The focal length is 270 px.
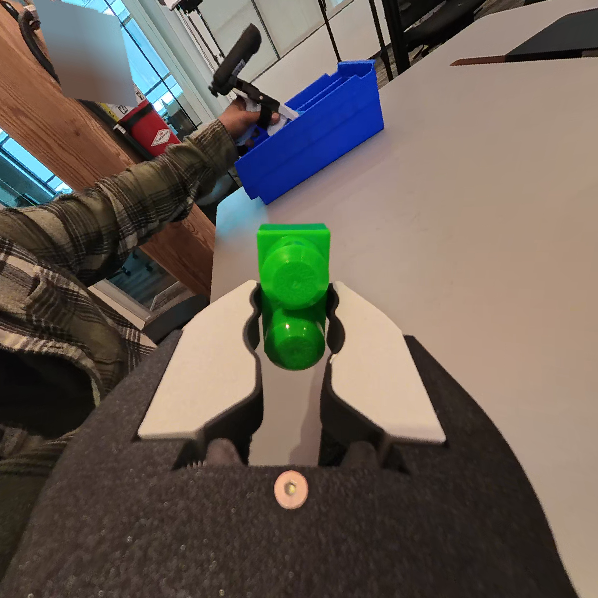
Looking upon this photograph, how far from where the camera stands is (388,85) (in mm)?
658

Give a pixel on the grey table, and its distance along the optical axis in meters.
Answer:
[459,260], 0.244 meters

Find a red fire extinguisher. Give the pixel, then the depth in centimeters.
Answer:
(150, 132), 68.5 centimeters

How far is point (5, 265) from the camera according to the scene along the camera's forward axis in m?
0.27

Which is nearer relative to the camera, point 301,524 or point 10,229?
point 301,524

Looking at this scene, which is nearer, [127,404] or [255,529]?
[255,529]

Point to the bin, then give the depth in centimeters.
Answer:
[320,139], 49.8 centimeters

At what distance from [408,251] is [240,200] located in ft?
1.70

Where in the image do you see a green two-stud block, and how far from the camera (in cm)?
(294,288), 10.2 cm

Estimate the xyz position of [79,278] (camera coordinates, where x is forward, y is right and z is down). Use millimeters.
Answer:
(406, -336, -31)

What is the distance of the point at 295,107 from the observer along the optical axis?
0.63 meters

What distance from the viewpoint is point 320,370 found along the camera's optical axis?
0.24 meters

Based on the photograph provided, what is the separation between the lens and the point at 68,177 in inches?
26.40

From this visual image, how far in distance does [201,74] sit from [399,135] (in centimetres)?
464.3

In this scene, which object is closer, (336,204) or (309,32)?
(336,204)

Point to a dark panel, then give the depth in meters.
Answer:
[555,42], 0.396 meters

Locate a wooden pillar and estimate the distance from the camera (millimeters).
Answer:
[43,122], 599 millimeters

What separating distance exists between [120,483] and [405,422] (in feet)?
0.21

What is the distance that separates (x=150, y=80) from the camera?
386.5 cm

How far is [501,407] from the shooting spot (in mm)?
162

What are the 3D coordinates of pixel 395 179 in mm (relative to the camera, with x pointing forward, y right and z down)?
(380, 135, -165)

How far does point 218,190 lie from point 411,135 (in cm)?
212.1

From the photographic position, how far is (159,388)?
0.07 meters
